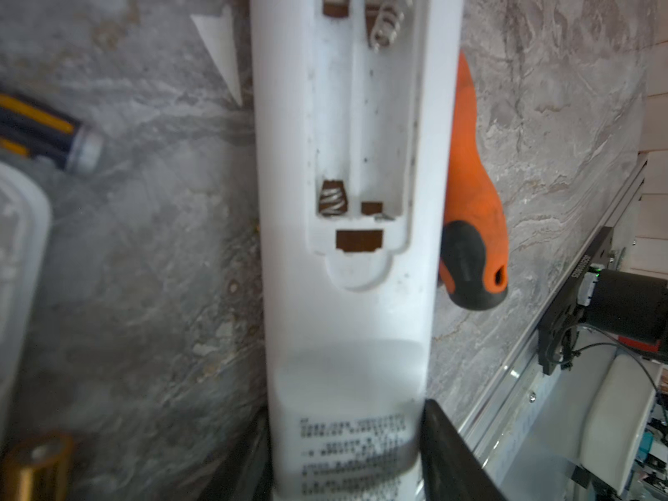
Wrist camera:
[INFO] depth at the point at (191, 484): 8.4 centimetres
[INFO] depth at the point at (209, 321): 7.9 centimetres
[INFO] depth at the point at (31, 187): 5.7 centimetres
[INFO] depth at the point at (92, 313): 6.3 centimetres
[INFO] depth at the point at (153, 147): 6.7 centimetres
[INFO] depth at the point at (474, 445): 21.3 centimetres
